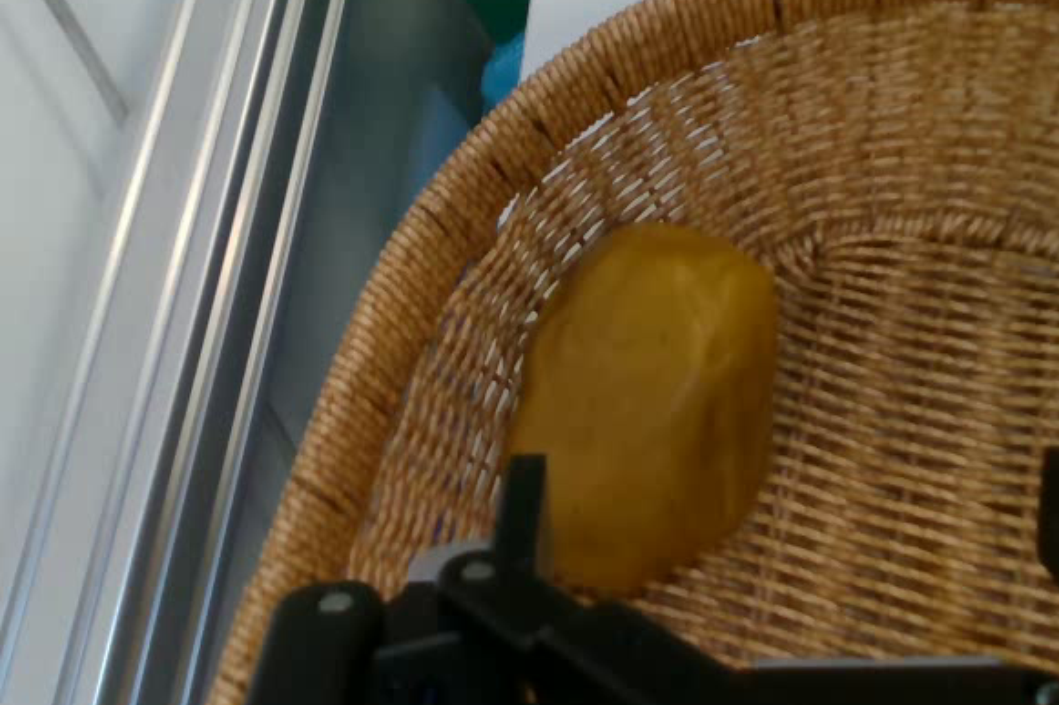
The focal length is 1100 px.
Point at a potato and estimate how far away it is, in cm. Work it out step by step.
Pixel: (647, 394)
Opposite edges: (521, 383), (771, 443)
Size in pixels = sqrt((771 - 521)^2 + (443 - 383)^2) = 257 px
Actual size ≈ 6.3 cm
Distance = focal length * actual size / size in pixels = 1100 * 6.3 / 257 = 27.0 cm
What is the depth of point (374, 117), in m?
0.61
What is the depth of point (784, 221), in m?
0.31
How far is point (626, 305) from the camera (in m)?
0.26
